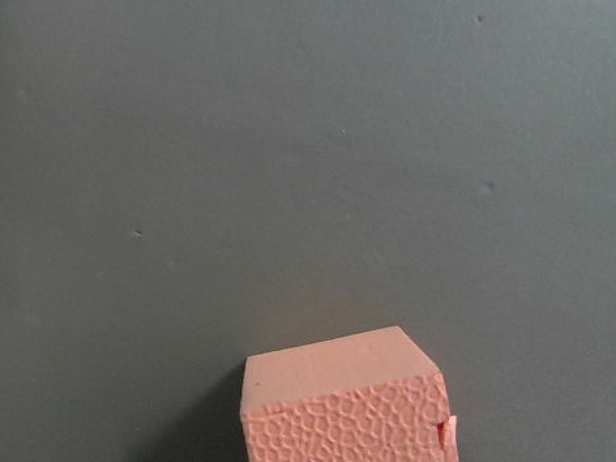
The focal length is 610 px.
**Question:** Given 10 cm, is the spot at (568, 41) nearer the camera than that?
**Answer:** No.

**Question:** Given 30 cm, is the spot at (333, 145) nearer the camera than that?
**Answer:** Yes.

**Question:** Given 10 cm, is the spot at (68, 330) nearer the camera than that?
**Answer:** No.

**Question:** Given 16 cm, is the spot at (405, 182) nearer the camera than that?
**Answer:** No.

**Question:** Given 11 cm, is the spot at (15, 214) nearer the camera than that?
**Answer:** No.

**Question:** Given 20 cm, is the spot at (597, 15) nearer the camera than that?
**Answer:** No.

